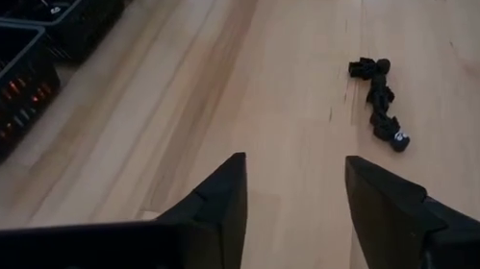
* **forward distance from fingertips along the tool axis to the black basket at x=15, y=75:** 11.5 centimeters.
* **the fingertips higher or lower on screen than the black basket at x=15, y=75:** Lower.
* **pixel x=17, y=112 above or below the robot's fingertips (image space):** Above.
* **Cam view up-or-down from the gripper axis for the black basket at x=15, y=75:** Up.
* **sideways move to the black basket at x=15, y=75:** 19.8 centimeters to the left.
